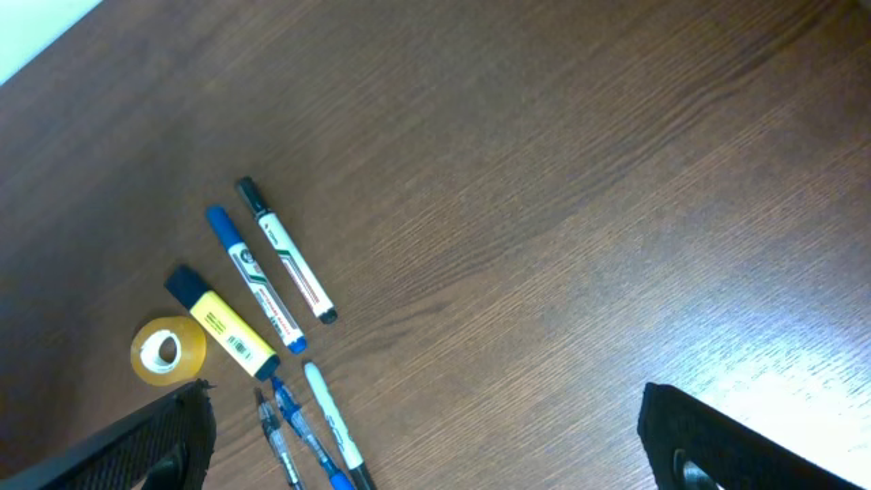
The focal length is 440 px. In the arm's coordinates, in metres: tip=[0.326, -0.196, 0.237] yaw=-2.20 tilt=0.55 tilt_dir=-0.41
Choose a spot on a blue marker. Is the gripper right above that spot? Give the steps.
Blue marker: at (276, 312)
Spot straight below the gripper: (476, 323)
Error right in the picture ≈ -0.156 m
Error up in the picture ≈ 0.007 m
Picture right, in the arm's axes = (cos(yaw), sin(yaw)) = (cos(-2.20), sin(-2.20)) = (-0.589, -0.808)
Picture up, in the arm's axes = (-sin(yaw), cos(yaw)) = (0.808, -0.589)
Move = error right × picture right + error up × picture up = -0.156 × (-0.589, -0.808) + 0.007 × (0.808, -0.589) = (0.098, 0.122) m
New position = tip + move = (0.326, -0.196) + (0.098, 0.122) = (0.424, -0.074) m
Length of the move = √(0.098² + 0.122²) = 0.156 m
Lined up (within 0.02 m)? 0.156 ≥ 0.02, so no
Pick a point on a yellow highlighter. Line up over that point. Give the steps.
Yellow highlighter: at (249, 349)
Spot straight below the gripper: (476, 323)
Error right in the picture ≈ -0.178 m
Error up in the picture ≈ -0.022 m
Picture right, in the arm's axes = (cos(yaw), sin(yaw)) = (cos(-2.20), sin(-2.20)) = (-0.589, -0.808)
Picture up, in the arm's axes = (-sin(yaw), cos(yaw)) = (0.808, -0.589)
Move = error right × picture right + error up × picture up = -0.178 × (-0.589, -0.808) + (-0.022) × (0.808, -0.589) = (0.087, 0.157) m
New position = tip + move = (0.326, -0.196) + (0.087, 0.157) = (0.413, -0.039) m
Length of the move = √(0.087² + 0.157²) = 0.179 m
Already lined up (within 0.02 m)? 0.179 ≥ 0.02, so no
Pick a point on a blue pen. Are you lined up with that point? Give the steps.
Blue pen: at (289, 409)
Spot straight below the gripper: (476, 323)
Error right in the picture ≈ -0.148 m
Error up in the picture ≈ -0.070 m
Picture right, in the arm's axes = (cos(yaw), sin(yaw)) = (cos(-2.20), sin(-2.20)) = (-0.589, -0.808)
Picture up, in the arm's axes = (-sin(yaw), cos(yaw)) = (0.808, -0.589)
Move = error right × picture right + error up × picture up = -0.148 × (-0.589, -0.808) + (-0.070) × (0.808, -0.589) = (0.031, 0.161) m
New position = tip + move = (0.326, -0.196) + (0.031, 0.161) = (0.357, -0.035) m
Length of the move = √(0.031² + 0.161²) = 0.164 m
Lined up (within 0.02 m)? 0.164 ≥ 0.02, so no
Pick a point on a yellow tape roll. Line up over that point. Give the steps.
Yellow tape roll: at (177, 328)
Spot straight below the gripper: (476, 323)
Error right in the picture ≈ -0.240 m
Error up in the picture ≈ -0.008 m
Picture right, in the arm's axes = (cos(yaw), sin(yaw)) = (cos(-2.20), sin(-2.20)) = (-0.589, -0.808)
Picture up, in the arm's axes = (-sin(yaw), cos(yaw)) = (0.808, -0.589)
Move = error right × picture right + error up × picture up = -0.240 × (-0.589, -0.808) + (-0.008) × (0.808, -0.589) = (0.135, 0.199) m
New position = tip + move = (0.326, -0.196) + (0.135, 0.199) = (0.461, 0.003) m
Length of the move = √(0.135² + 0.199²) = 0.240 m
Already lined up (within 0.02 m)? 0.240 ≥ 0.02, so no
